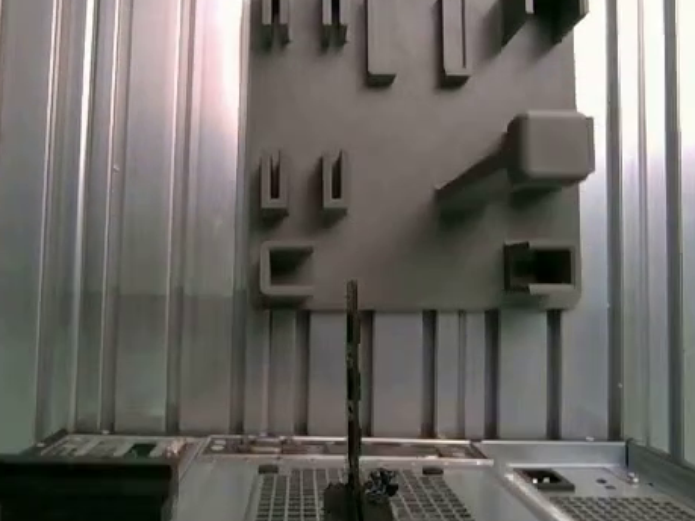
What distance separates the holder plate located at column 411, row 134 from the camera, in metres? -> That's 0.377m.
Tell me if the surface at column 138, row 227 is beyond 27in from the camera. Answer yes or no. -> no
